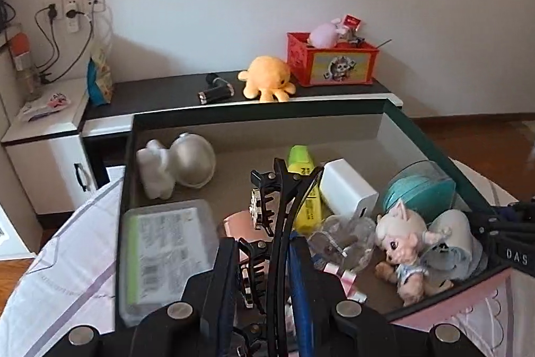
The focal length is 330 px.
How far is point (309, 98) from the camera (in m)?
1.14
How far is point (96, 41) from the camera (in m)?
1.05
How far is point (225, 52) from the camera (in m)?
1.26
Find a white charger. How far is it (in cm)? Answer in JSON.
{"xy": [346, 190], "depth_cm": 25.2}
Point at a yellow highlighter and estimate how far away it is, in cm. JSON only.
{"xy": [309, 214], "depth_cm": 26.1}
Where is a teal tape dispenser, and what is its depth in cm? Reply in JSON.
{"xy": [419, 188], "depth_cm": 24.2}
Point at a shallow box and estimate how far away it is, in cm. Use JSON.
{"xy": [262, 120], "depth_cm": 33.0}
